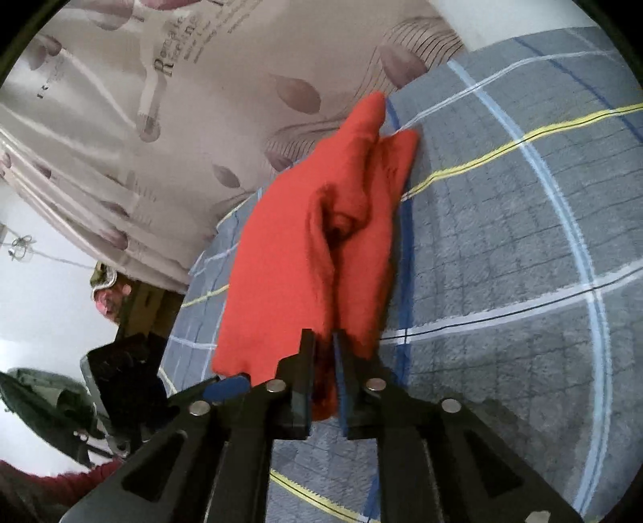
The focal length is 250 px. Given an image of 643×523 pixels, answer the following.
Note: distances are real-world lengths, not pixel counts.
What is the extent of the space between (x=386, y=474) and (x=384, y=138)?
24.5 centimetres

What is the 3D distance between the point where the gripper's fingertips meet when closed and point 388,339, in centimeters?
3.7

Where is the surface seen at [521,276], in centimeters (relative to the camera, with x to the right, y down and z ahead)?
(9.4, 0.1, 8.8)

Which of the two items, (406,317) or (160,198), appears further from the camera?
(160,198)

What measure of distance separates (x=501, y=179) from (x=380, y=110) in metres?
0.111

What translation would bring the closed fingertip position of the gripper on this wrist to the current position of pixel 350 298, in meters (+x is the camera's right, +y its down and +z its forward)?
(0.015, -0.022, 0.009)

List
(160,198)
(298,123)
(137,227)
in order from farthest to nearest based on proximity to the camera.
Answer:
(137,227)
(160,198)
(298,123)

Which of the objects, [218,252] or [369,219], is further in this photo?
[218,252]

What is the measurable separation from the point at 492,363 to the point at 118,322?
156.7 cm

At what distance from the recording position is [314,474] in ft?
0.379

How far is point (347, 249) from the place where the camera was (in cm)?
15.3

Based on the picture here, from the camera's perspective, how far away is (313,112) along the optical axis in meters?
0.316

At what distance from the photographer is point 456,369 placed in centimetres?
9.5

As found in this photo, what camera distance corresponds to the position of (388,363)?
12.4cm

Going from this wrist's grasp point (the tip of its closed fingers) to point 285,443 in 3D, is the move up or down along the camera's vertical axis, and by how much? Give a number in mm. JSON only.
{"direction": "down", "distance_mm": 86}

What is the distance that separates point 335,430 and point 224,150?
49.4 cm

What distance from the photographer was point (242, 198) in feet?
1.824

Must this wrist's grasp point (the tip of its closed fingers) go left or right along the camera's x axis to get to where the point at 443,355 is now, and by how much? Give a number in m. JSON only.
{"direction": "right", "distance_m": 0.057}

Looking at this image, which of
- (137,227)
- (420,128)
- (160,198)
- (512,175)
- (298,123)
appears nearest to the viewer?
(512,175)

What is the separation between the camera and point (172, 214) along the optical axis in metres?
0.622

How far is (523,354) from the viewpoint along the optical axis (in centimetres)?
7.3

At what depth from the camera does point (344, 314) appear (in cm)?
13.4

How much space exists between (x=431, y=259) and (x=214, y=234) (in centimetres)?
71.0

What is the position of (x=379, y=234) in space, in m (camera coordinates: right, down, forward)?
(0.036, -0.024, 0.149)

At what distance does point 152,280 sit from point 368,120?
126.8 cm

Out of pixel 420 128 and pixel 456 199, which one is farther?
pixel 420 128

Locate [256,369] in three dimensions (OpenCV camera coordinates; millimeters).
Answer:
(-52, 78, 185)
